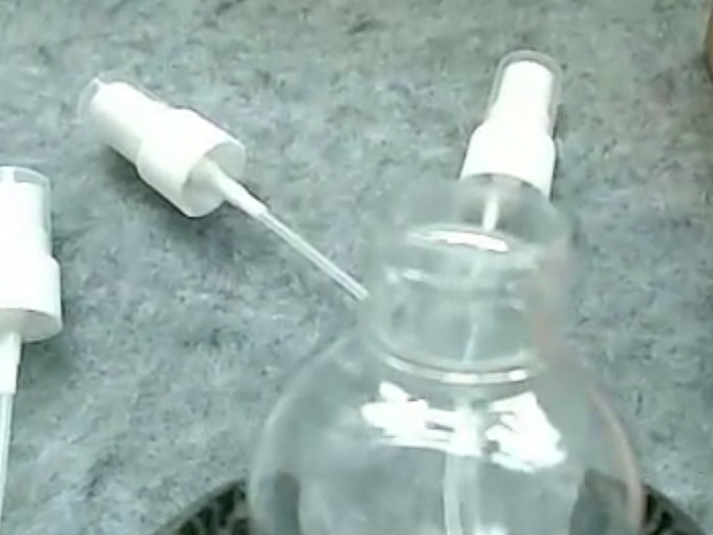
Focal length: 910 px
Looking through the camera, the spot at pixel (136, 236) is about 9.6 inches away.
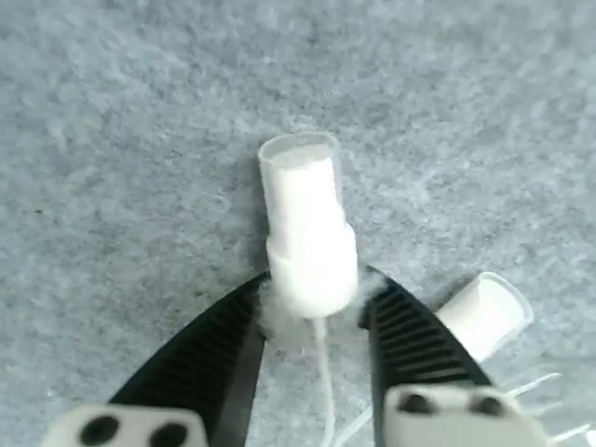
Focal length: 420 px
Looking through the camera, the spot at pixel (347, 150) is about 4.0 inches away.
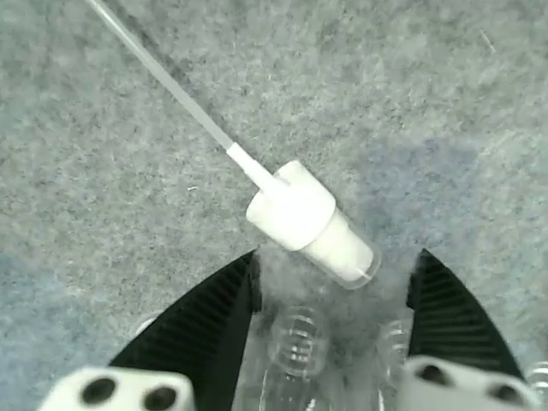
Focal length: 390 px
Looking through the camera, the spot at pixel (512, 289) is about 5.9 inches away.
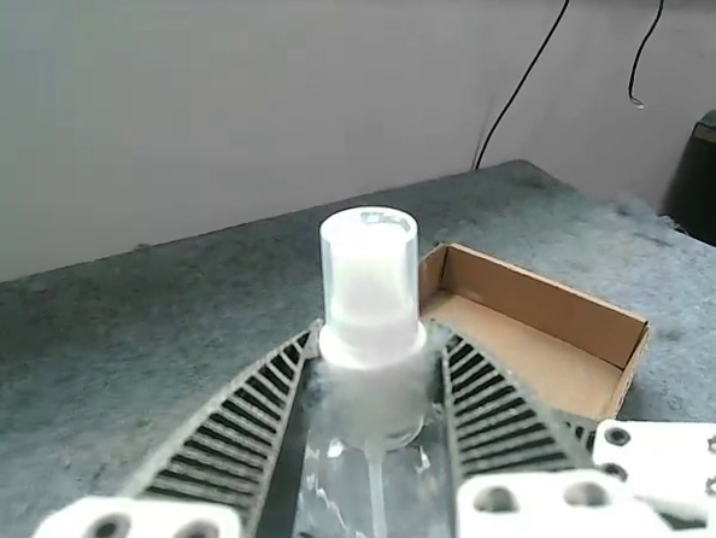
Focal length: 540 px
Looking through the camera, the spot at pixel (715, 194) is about 47.7 inches away.
